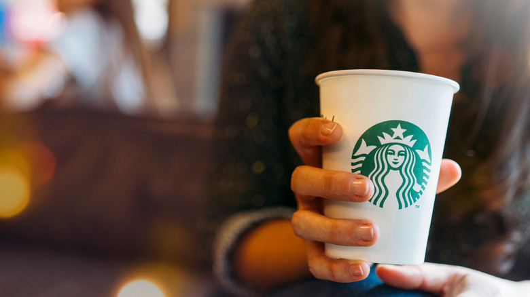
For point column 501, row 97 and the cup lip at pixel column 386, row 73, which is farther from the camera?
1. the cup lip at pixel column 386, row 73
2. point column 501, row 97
2.
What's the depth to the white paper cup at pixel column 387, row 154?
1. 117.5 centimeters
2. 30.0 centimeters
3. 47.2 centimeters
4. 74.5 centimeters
2.
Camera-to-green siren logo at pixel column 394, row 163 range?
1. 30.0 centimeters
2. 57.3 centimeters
1.
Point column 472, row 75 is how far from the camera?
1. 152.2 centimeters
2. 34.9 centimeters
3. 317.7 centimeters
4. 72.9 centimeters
2.
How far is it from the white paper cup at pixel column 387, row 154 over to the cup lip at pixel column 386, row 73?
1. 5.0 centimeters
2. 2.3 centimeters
1.
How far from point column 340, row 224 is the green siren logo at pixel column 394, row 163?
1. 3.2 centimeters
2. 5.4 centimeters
2.
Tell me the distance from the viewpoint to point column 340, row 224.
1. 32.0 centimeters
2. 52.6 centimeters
1.
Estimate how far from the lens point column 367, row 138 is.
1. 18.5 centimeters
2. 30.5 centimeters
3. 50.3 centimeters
2.
